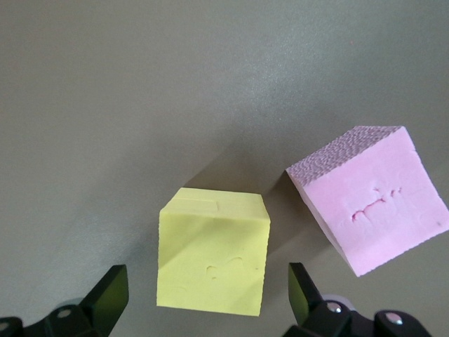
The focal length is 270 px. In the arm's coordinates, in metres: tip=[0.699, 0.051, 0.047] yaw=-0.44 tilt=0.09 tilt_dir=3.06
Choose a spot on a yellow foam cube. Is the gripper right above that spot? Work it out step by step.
Yellow foam cube: pixel (214, 232)
Where the gripper would land: (208, 268)
Error right in the image ≈ 0.005 m
Error up in the image ≈ 0.027 m
Image right, in the arm's axes = (cos(yaw), sin(yaw)) = (cos(-0.44), sin(-0.44)) = (0.905, -0.426)
Image up, in the arm's axes = (-sin(yaw), cos(yaw)) = (0.426, 0.905)
Move = error right * image right + error up * image up = 0.005 * (0.905, -0.426) + 0.027 * (0.426, 0.905) = (0.016, 0.022) m
New position = tip + move = (0.699, 0.051) + (0.016, 0.022) = (0.715, 0.073) m
Length of the move = sqrt(0.016^2 + 0.022^2) = 0.027 m
Lined up (within 0.02 m)? 0.027 >= 0.02, so no
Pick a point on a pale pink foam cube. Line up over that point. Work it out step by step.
Pale pink foam cube: pixel (365, 186)
Where the gripper would land: (208, 268)
Error right in the image ≈ 0.086 m
Error up in the image ≈ 0.053 m
Image right, in the arm's axes = (cos(yaw), sin(yaw)) = (cos(-0.44), sin(-0.44)) = (0.905, -0.426)
Image up, in the arm's axes = (-sin(yaw), cos(yaw)) = (0.426, 0.905)
Move = error right * image right + error up * image up = 0.086 * (0.905, -0.426) + 0.053 * (0.426, 0.905) = (0.100, 0.011) m
New position = tip + move = (0.699, 0.051) + (0.100, 0.011) = (0.799, 0.062) m
Length of the move = sqrt(0.100^2 + 0.011^2) = 0.101 m
Lined up to begin with (within 0.02 m)? 0.101 >= 0.02, so no
